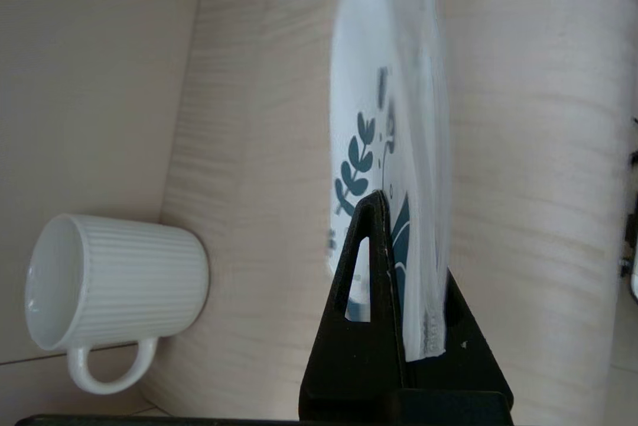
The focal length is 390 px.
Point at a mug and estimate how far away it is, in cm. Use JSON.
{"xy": [113, 284], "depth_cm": 25.0}
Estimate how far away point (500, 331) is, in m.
0.20
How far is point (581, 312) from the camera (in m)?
0.18
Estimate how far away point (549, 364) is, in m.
0.18
